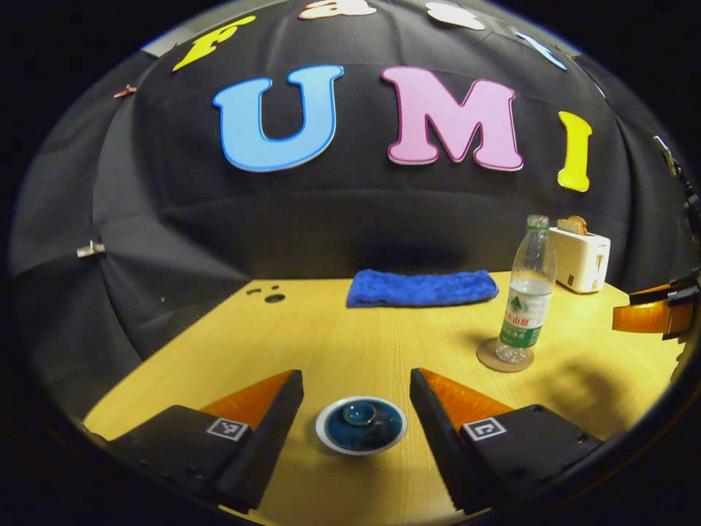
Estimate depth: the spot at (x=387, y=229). Roughly 0.564 m.
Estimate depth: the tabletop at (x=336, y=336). Roughly 0.401 m.
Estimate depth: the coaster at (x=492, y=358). Roughly 0.273 m.
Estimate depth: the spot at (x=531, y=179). Roughly 0.441 m.
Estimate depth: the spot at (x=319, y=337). Roughly 0.400 m.
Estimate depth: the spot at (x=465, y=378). Roughly 0.251 m.
